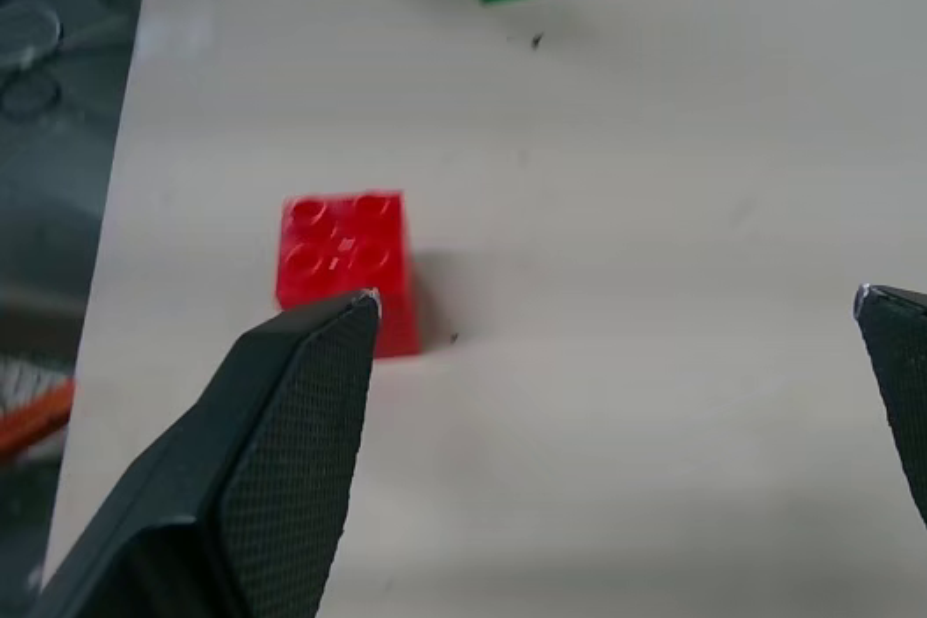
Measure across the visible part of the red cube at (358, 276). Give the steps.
Physical size: about 3.1 cm
Endpoints: (277, 284), (410, 272)
Size in the image = sqrt((410 - 277)^2 + (284 - 272)^2) = 134 px
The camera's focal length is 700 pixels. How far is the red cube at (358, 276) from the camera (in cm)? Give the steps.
Depth = focal length * physical size / size in the image = 700 * 3.1 / 134 = 16.2 cm
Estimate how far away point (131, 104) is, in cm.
24.0
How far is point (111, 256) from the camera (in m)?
0.202
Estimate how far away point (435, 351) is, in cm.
19.3
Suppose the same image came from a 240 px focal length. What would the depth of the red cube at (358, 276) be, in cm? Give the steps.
Depth = focal length * physical size / size in the image = 240 * 3.1 / 134 = 5.6 cm
